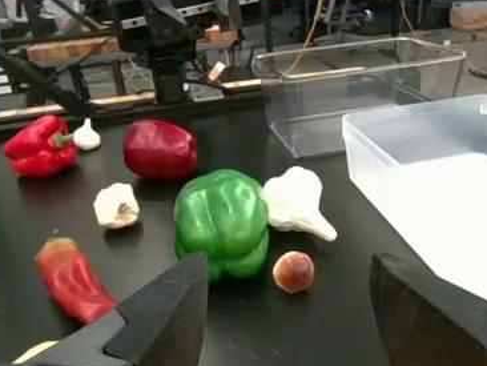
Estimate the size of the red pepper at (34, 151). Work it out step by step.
Actual size ≈ 7.5 cm
Edge pixels: (12, 163), (69, 134)
Size in pixels = √((69 − 12)² + (163 − 134)²) = 64 px
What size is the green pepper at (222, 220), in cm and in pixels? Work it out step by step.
Actual size ≈ 7.8 cm
Edge pixels: (222, 171), (222, 273)
Size in pixels = 273 − 171 = 102 px
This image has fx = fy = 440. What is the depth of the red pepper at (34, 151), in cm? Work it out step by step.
Depth = focal length × actual size ÷ size in pixels = 440 × 7.5 ÷ 64 = 51.6 cm
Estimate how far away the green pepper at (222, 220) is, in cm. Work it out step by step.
Depth = focal length × actual size ÷ size in pixels = 440 × 7.8 ÷ 102 = 33.6 cm
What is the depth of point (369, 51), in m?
0.65
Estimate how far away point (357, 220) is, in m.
0.39
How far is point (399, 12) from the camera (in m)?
5.07
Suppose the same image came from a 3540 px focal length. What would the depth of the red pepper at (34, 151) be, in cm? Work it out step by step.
Depth = focal length × actual size ÷ size in pixels = 3540 × 7.5 ÷ 64 = 414.8 cm
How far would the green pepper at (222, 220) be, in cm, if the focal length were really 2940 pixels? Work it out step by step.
Depth = focal length × actual size ÷ size in pixels = 2940 × 7.8 ÷ 102 = 224.8 cm
